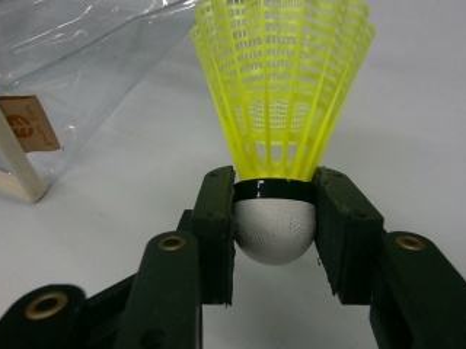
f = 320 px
**Question:** The small tag — real length, in centimetres?
**Answer:** Around 3 cm, longest side.

**Question:** Which is farther away in this picture, the small tag or the shuttlecock?
**Answer:** I'd go with the small tag.

